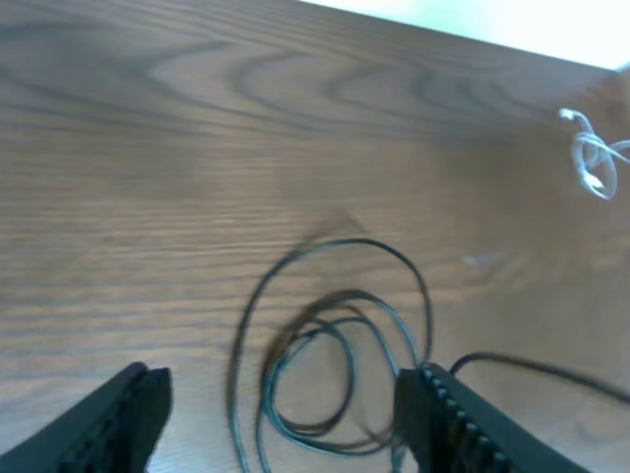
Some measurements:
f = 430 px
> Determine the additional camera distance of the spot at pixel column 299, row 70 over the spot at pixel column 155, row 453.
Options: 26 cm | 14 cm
14 cm
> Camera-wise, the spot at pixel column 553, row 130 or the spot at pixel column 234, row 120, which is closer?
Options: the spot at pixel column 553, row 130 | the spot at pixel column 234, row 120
the spot at pixel column 234, row 120
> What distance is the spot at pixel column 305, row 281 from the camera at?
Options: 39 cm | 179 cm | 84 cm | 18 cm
39 cm
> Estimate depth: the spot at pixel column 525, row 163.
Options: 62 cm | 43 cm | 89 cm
62 cm
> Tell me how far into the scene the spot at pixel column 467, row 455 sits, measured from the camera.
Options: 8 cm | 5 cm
8 cm
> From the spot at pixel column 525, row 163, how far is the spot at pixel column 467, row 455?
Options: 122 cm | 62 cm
62 cm
